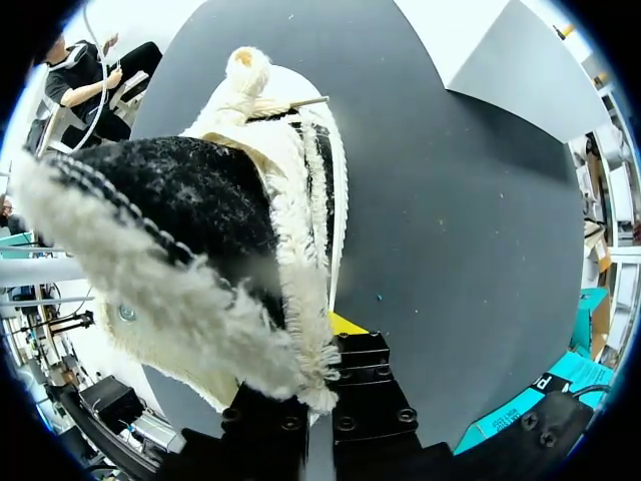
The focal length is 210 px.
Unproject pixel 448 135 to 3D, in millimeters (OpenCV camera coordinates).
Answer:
(110, -89, 145)

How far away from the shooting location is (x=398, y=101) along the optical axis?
14.6 centimetres

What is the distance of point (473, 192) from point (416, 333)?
0.126m

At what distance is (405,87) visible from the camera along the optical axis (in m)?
0.147

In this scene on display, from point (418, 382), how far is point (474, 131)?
0.237 m

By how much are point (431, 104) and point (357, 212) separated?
128 mm

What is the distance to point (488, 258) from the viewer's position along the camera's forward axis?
0.142m

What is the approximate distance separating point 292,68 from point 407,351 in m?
0.265

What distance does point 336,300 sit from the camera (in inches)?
5.66

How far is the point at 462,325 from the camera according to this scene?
0.464 feet

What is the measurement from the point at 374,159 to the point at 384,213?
0.135 feet

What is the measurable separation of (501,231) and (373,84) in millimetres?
176

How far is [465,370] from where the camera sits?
139mm

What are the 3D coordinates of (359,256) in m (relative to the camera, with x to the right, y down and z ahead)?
(0.026, 0.012, 0.145)

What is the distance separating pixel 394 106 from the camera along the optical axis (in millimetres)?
146

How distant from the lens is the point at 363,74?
148mm

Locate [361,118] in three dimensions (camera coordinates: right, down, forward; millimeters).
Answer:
(31, -94, 147)

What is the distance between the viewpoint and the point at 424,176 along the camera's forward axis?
0.145 meters
